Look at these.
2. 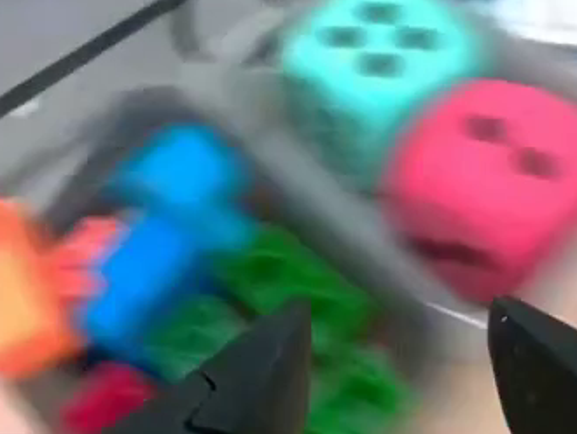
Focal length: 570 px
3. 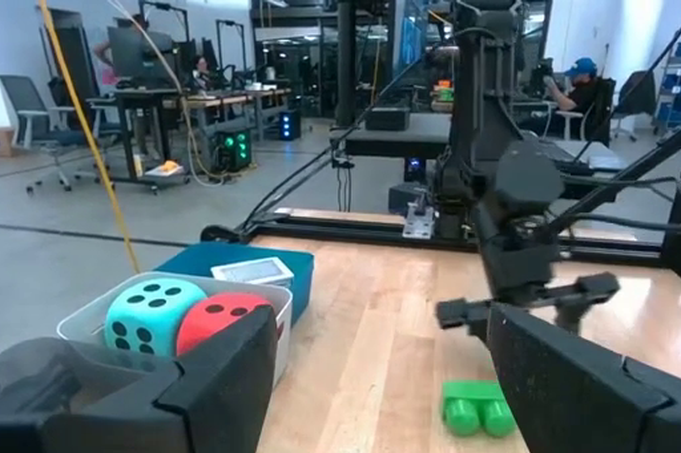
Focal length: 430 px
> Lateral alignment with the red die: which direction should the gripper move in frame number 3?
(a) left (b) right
a
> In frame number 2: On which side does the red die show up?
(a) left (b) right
b
